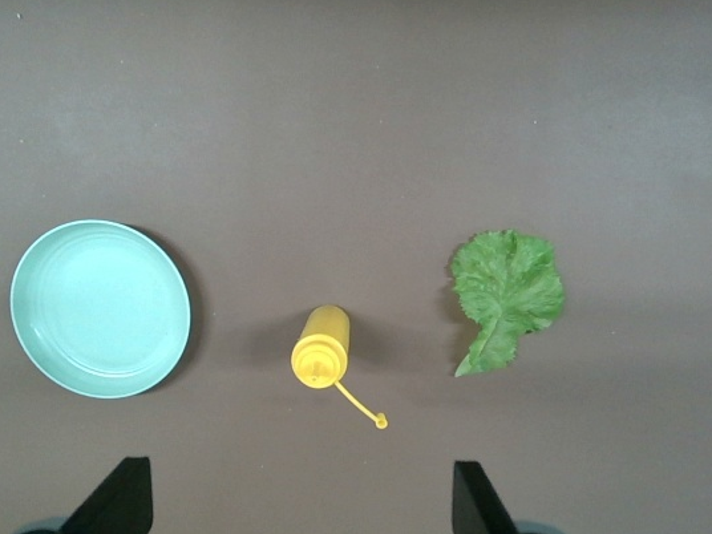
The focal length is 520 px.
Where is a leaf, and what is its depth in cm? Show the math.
Position in the image: (510, 290)
Edges: (505, 230), (511, 359)
Span in pixels = √((511 - 505)² + (359 - 230)²) = 129 px
Real span ≈ 14.1 cm
Depth = focal length · real span / span in pixels = 520 · 14.1 / 129 = 56.8 cm
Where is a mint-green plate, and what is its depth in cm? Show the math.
Position in the image: (100, 302)
Edges: (11, 309), (189, 309)
Span in pixels = 189 - 11 = 178 px
Real span ≈ 19.6 cm
Depth = focal length · real span / span in pixels = 520 · 19.6 / 178 = 57.3 cm
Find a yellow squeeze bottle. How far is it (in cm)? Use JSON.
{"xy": [320, 352], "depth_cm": 42.5}
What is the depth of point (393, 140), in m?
0.537
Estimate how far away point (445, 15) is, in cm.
51.5
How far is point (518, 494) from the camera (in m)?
0.601
